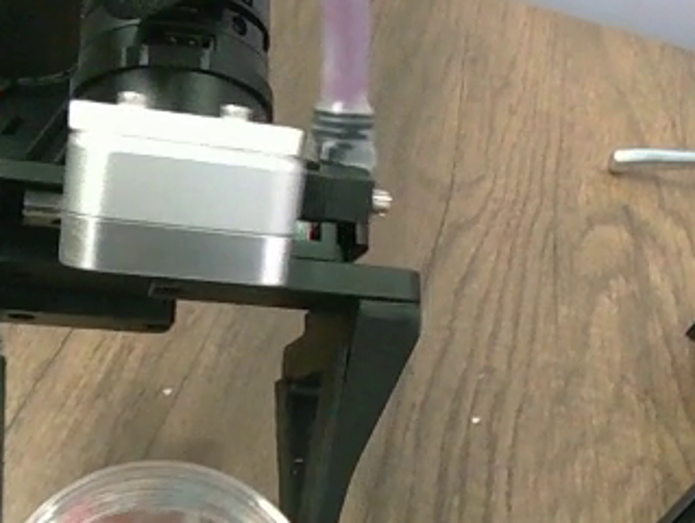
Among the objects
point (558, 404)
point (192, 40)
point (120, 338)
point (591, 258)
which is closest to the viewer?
point (192, 40)

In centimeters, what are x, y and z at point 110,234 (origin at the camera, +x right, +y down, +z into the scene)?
(-4.3, -0.5, 15.0)

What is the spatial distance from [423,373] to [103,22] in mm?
208

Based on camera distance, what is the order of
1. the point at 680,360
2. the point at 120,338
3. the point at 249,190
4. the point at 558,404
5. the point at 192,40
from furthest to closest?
the point at 680,360 → the point at 558,404 → the point at 120,338 → the point at 192,40 → the point at 249,190

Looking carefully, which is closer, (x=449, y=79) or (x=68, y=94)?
(x=68, y=94)

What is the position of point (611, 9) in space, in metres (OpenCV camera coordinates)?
(0.201, -0.193, 0.685)

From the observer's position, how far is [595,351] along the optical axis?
0.41 meters

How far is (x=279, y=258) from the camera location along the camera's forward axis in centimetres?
15.9

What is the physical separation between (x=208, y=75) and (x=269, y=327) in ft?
0.54

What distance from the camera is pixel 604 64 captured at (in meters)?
0.60

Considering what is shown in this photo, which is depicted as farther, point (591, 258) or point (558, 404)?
point (591, 258)

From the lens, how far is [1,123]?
0.41 meters

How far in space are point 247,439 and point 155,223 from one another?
19.4cm

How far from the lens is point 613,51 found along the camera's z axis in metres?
0.61

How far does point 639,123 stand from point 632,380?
21.7 cm

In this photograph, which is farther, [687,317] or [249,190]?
[687,317]

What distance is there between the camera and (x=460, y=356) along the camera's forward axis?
0.38 meters

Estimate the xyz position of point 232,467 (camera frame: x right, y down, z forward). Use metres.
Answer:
(-0.044, 0.079, 0.319)

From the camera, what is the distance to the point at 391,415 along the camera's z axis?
13.92 inches

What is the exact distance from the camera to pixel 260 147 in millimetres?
153

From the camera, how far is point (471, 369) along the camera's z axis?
381mm

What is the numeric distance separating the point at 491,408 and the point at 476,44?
298 millimetres

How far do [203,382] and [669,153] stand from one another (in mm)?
306
